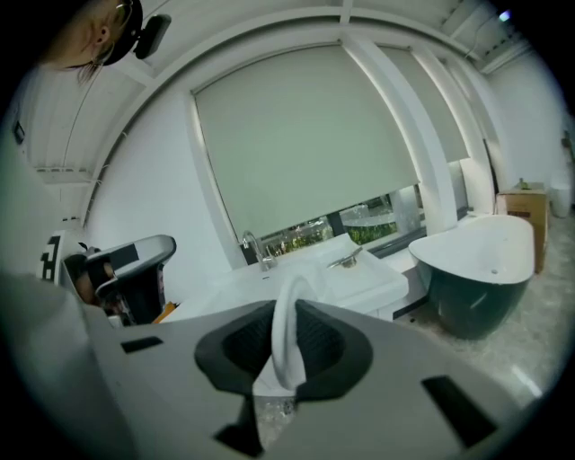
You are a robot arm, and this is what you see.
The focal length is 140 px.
| nearer item, point column 332, row 251 vs point column 188, row 293 | Point column 332, row 251. |
| point column 188, row 293 to point column 286, row 349 dist | 1266 mm. |
| point column 319, row 116 depth value | 781 mm. |
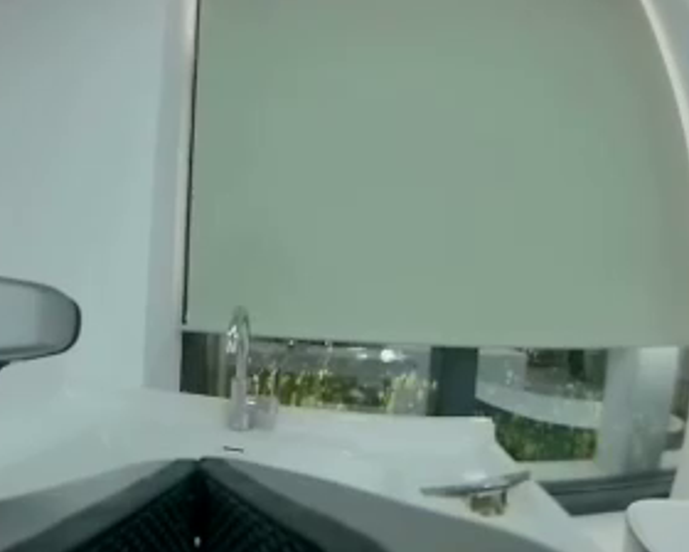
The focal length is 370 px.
| nearer item, point column 397, row 383 vs point column 257, row 427 | Point column 257, row 427. |
| point column 257, row 447 to point column 483, row 388 dist | 1095 mm. |
| point column 1, row 259 depth value | 733 mm. |
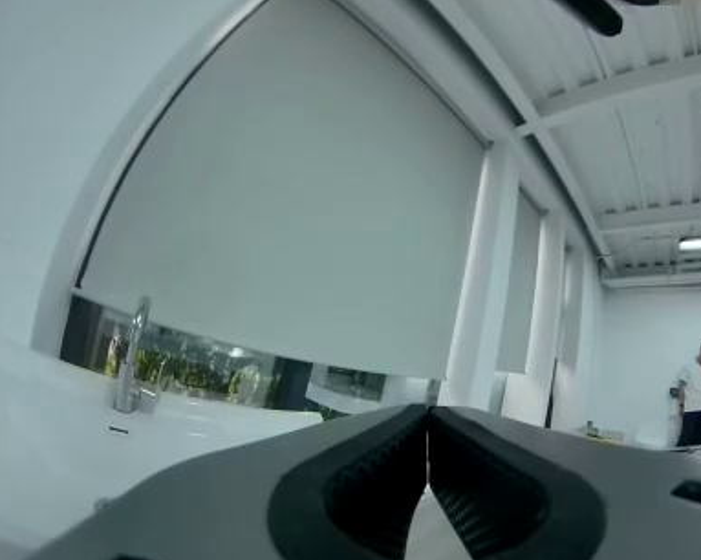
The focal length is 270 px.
| nearer item, point column 440, row 158 vs point column 515, row 374 | Point column 440, row 158. |
| point column 529, row 341 to point column 650, row 123 dist | 1992 mm. |
| point column 231, row 226 depth value | 888 mm. |
